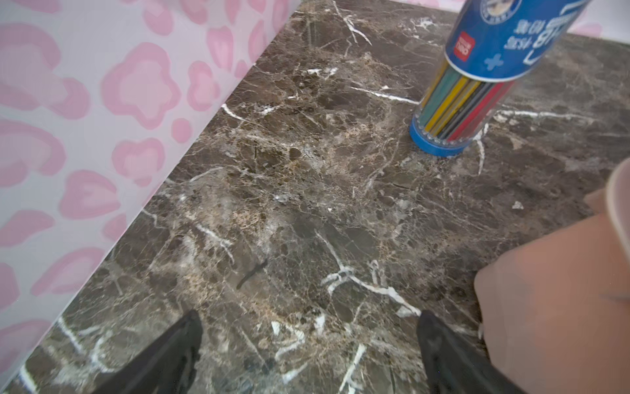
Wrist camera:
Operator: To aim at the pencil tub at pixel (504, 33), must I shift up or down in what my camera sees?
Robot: Seen from the hand camera, aiming at the pencil tub calls for a shift up.
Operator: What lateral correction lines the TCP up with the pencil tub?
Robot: Measured sideways from the fingers, the position of the pencil tub is 126 mm right.
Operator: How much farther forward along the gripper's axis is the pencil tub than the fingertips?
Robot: The fingertips would come level with the pencil tub after a forward move of 108 mm.
